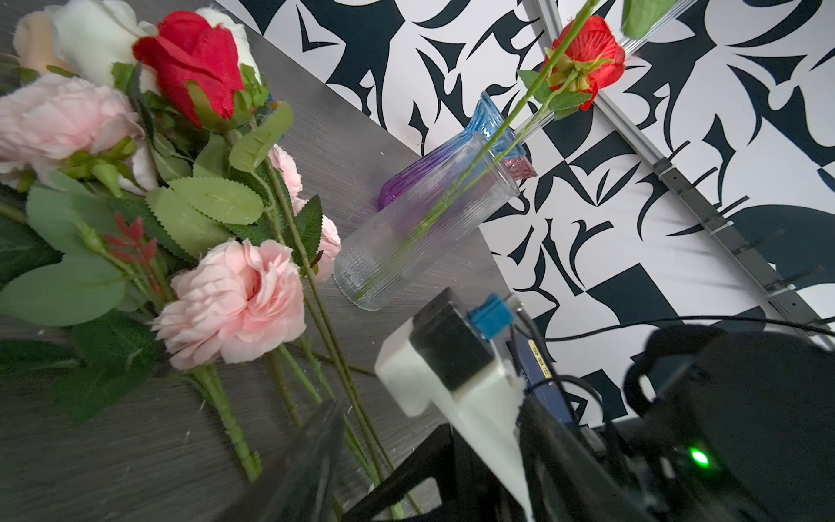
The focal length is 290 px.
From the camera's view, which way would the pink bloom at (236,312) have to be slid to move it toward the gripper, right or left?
right

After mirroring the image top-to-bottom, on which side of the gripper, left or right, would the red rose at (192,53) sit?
left

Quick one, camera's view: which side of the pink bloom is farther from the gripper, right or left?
left

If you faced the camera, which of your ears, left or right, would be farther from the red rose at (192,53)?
left

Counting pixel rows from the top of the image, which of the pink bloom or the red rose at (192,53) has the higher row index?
the pink bloom

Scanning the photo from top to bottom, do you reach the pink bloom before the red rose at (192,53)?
no

